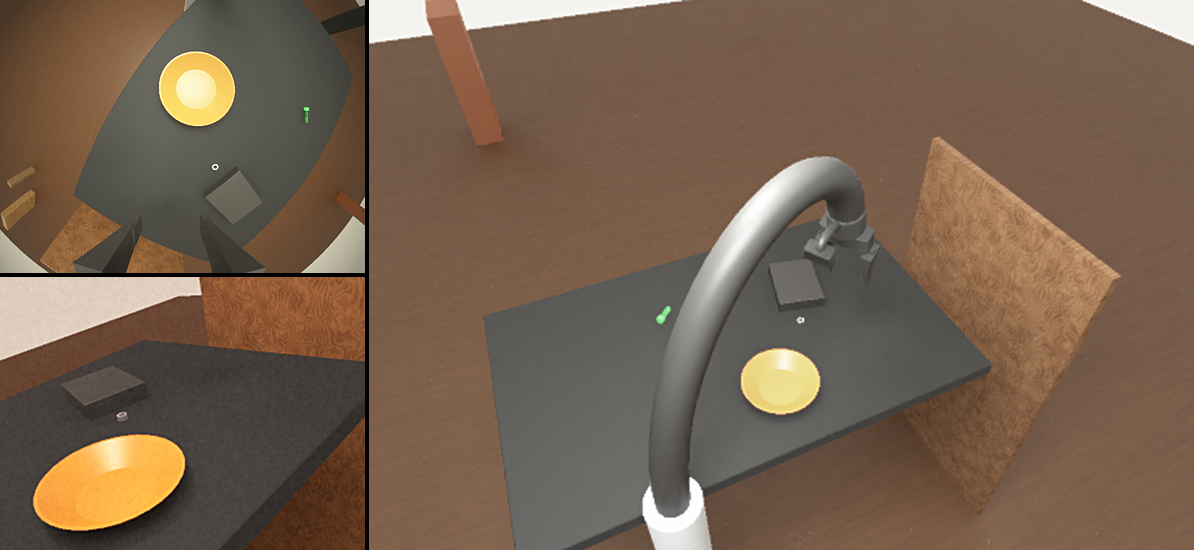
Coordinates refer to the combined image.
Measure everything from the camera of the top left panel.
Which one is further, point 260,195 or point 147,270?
point 147,270

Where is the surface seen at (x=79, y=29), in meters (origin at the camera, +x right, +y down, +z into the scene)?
(-0.891, -0.970, 0.945)

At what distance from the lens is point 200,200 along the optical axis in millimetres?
345

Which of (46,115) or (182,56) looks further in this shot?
(46,115)

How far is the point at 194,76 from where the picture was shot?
0.287 meters

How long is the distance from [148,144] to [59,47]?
150.0 centimetres

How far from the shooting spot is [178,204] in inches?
13.56

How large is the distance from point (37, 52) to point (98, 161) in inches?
66.45

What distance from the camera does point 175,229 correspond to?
1.180 feet

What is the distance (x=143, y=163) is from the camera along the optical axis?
320 millimetres

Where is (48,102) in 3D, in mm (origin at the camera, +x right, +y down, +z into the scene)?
(-1236, -348, 1049)

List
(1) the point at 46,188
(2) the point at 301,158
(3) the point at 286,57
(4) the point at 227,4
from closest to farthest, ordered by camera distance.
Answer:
1. (4) the point at 227,4
2. (3) the point at 286,57
3. (2) the point at 301,158
4. (1) the point at 46,188

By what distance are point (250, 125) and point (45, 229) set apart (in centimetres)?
269.0

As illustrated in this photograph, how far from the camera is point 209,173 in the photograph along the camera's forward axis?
0.332 metres

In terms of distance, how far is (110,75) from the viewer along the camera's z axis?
106.1cm

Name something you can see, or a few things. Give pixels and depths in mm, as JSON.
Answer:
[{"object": "plate", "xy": [197, 88], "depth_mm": 292}, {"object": "box", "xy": [232, 196], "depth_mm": 319}, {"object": "bolt", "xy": [305, 114], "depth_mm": 308}, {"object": "nut", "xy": [216, 168], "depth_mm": 326}]

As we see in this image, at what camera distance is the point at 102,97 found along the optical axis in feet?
3.577

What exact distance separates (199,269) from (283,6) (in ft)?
8.123
